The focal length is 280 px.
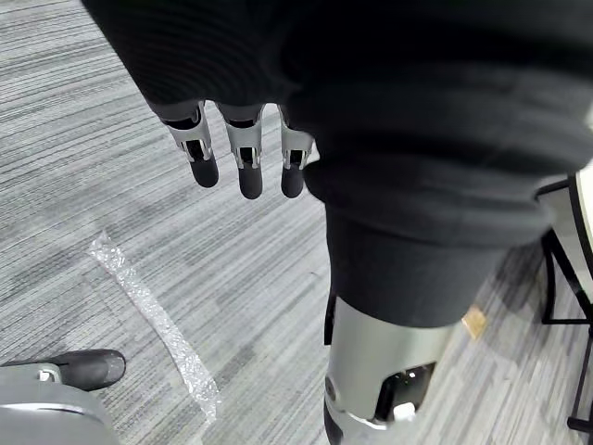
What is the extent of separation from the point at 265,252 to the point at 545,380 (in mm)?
1404

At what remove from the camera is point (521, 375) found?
3.679 feet

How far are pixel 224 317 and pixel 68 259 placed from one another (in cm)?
30.9

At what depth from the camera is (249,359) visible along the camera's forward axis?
2.009ft

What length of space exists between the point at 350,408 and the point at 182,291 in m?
0.577

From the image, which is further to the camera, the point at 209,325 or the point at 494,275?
the point at 494,275

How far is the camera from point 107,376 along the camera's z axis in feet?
1.424

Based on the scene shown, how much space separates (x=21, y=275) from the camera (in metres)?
0.471

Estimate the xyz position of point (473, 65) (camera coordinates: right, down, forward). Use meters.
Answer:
(0.028, -0.027, 0.045)

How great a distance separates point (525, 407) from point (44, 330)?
61.18 inches

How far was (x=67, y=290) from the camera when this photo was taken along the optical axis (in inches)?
19.50

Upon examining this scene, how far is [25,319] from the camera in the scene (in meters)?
0.461

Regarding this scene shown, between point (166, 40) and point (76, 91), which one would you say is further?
point (76, 91)

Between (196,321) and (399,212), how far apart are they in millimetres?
610

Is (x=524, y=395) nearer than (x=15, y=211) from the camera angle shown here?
No

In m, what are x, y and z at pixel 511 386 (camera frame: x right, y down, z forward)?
(0.812, 0.597, 1.075)

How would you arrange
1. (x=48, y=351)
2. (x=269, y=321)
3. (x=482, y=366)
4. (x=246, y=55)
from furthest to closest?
(x=482, y=366) > (x=269, y=321) > (x=48, y=351) > (x=246, y=55)

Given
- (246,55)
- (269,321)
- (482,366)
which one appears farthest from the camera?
(482,366)

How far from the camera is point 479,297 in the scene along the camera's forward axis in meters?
1.101

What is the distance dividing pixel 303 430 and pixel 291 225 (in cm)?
48.3

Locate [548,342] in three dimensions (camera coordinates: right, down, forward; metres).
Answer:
(1.151, 0.516, 1.295)

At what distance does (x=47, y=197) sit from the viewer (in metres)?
0.512

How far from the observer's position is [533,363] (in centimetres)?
118.8
